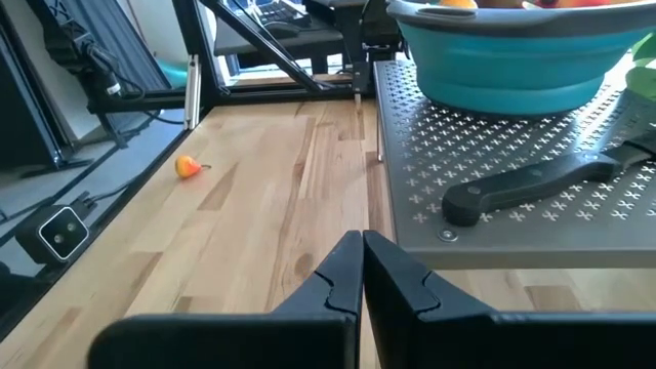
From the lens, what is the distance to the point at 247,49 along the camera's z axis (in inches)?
34.72

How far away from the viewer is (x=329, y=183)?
43.5 centimetres

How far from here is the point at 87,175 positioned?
2167 millimetres

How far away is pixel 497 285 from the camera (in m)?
0.29

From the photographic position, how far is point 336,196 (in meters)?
0.41

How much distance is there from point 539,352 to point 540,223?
0.14 meters

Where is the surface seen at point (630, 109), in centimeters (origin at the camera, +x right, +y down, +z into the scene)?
(22.7, -5.8, 25.2)

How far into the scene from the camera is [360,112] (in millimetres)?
621

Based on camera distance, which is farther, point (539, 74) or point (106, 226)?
point (106, 226)

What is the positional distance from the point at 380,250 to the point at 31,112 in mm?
2781

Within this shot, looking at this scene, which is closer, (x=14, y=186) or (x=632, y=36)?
(x=632, y=36)

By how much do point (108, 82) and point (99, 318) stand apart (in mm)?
589

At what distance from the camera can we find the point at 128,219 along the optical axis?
1.317ft

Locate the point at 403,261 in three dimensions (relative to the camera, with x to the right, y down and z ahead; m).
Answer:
(0.016, 0.018, 0.080)

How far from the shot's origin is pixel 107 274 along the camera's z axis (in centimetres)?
33.0

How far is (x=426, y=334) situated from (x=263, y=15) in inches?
47.14

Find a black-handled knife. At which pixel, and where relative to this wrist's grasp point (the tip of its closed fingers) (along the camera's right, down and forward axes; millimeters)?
(542, 185), offset (94, -18, 57)

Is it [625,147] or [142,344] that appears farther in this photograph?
[625,147]
